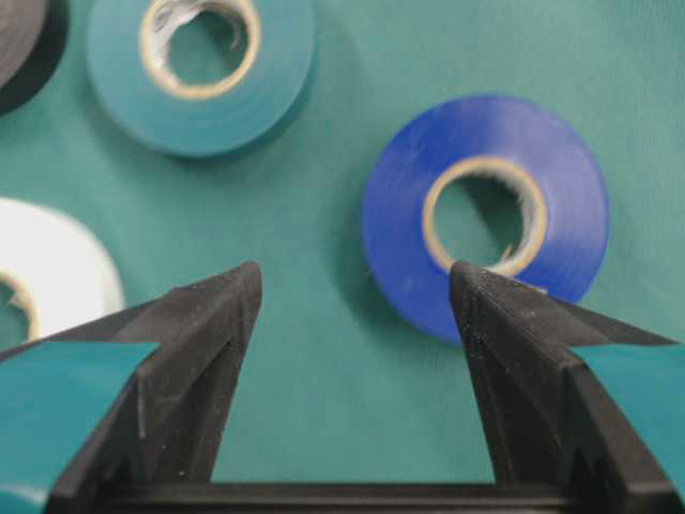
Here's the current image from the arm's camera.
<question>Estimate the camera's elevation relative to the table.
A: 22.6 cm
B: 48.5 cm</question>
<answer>A</answer>
